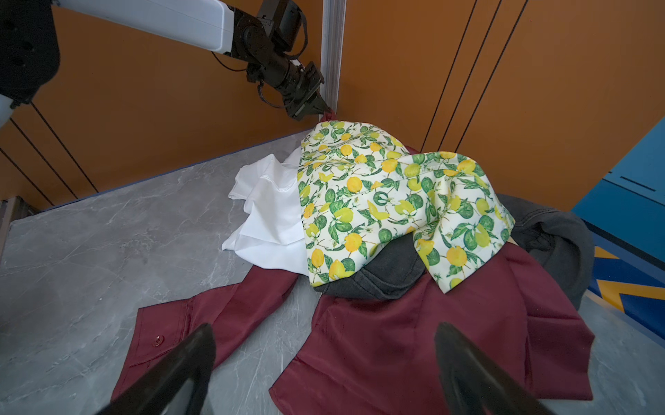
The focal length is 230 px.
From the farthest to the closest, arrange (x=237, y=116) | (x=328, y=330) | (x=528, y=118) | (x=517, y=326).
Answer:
(x=237, y=116), (x=528, y=118), (x=328, y=330), (x=517, y=326)

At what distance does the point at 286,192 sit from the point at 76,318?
1.048 ft

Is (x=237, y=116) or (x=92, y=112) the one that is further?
(x=237, y=116)

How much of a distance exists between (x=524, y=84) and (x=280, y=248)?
454 mm

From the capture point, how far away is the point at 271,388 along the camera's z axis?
0.829 ft

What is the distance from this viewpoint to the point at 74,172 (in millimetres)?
471

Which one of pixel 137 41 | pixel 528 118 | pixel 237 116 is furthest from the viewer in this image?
pixel 237 116

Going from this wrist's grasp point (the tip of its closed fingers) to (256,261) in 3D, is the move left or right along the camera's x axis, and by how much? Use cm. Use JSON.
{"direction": "left", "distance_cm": 9.9}

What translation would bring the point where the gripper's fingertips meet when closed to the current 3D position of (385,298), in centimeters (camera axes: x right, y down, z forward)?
(7.0, 5.5, 17.4)

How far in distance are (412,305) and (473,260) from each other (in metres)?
0.09

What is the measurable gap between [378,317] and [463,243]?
0.420 ft

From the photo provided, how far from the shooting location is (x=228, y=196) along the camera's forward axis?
46.3cm

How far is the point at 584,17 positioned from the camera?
0.30m

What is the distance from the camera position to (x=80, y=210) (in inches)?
16.67

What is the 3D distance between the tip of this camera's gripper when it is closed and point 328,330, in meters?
0.22

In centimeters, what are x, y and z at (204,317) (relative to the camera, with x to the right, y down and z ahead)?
(-15.7, 14.2, 30.3)

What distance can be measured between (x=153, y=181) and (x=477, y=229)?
588 mm

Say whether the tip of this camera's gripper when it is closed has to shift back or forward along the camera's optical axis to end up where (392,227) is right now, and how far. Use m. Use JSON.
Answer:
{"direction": "forward", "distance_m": 0.200}

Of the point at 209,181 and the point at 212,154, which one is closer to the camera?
the point at 209,181

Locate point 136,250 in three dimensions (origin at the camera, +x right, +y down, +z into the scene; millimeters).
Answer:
(-302, 75, 372)

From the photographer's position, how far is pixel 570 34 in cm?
31.6

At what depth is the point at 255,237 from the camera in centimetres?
33.6

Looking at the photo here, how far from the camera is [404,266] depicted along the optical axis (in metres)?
0.29

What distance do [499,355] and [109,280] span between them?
1.614 feet

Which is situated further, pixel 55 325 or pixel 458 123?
pixel 458 123

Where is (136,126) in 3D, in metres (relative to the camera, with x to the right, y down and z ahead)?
(-0.400, -0.149, 0.494)

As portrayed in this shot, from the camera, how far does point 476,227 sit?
0.28 metres
